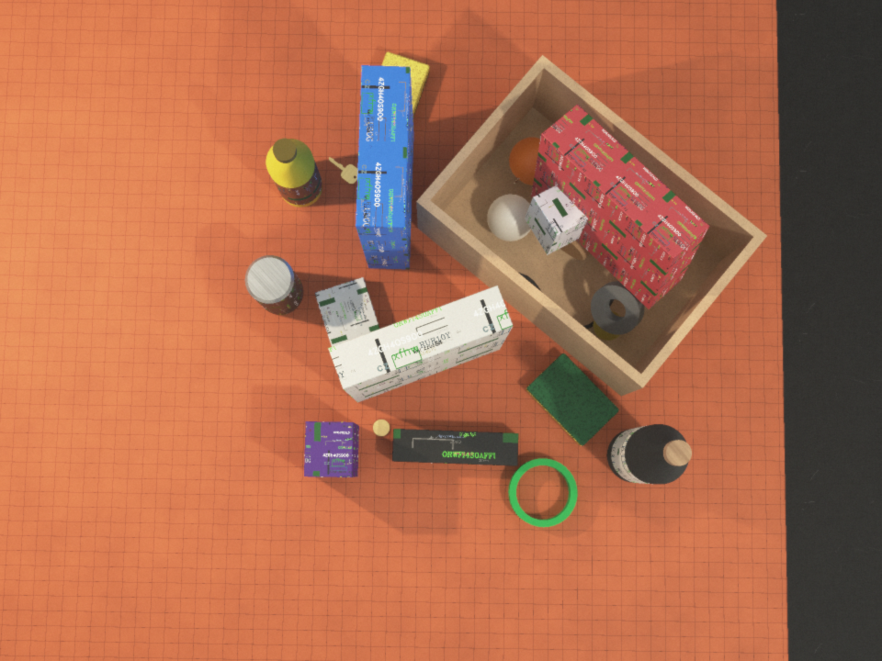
How far does the sponge located at (572, 399) lie from the point of view of this shot? Use meters. Return JSON. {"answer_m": 1.62}
The surface at (865, 476) vs the box located at (455, 447): is the first one farther from the camera? Return JSON. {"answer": true}
Where along the depth axis is the bottle located at (294, 172), counting from the camera? Use meters. Return JSON. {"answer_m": 1.52}
Where along the depth axis is the surface at (868, 106), counting from the camera? Use meters. Return JSON. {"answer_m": 2.41}
I'd like the distance from the camera to the surface at (785, 282). Use meters. Return JSON. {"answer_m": 2.36}
